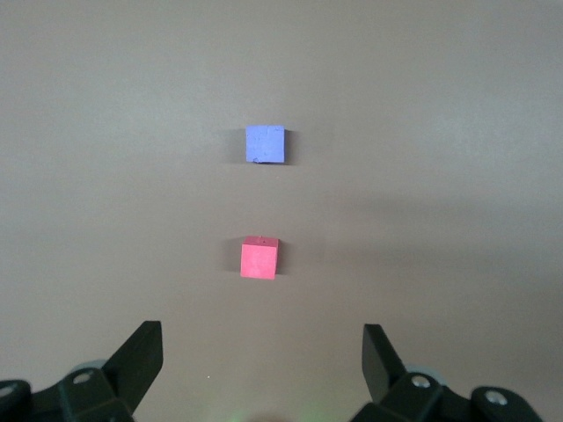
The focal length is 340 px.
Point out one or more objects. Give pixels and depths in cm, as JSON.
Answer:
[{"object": "pinkish-red cube", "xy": [260, 258], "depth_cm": 58.6}, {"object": "blue-purple cube", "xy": [266, 144], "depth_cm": 55.5}]

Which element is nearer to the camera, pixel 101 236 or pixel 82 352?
pixel 101 236

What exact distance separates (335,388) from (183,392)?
12.39 inches

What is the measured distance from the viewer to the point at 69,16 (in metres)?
0.585

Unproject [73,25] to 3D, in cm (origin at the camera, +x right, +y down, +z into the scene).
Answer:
(-36.6, -32.8, 58.7)

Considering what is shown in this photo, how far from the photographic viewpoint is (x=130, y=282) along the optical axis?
26.15 inches

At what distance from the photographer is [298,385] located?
69.1 cm

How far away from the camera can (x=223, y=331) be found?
676 mm

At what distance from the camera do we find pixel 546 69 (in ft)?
1.892

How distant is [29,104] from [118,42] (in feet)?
0.655

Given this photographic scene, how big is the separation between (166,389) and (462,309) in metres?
0.616

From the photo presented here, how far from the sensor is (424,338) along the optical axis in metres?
0.665

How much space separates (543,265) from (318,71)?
1.800ft

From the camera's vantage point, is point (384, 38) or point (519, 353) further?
point (519, 353)

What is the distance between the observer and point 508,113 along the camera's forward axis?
0.590 meters

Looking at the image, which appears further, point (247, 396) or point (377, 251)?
point (247, 396)

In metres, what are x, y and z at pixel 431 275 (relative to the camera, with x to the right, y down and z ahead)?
(0.279, 0.115, 0.643)

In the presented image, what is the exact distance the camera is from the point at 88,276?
66.5 centimetres
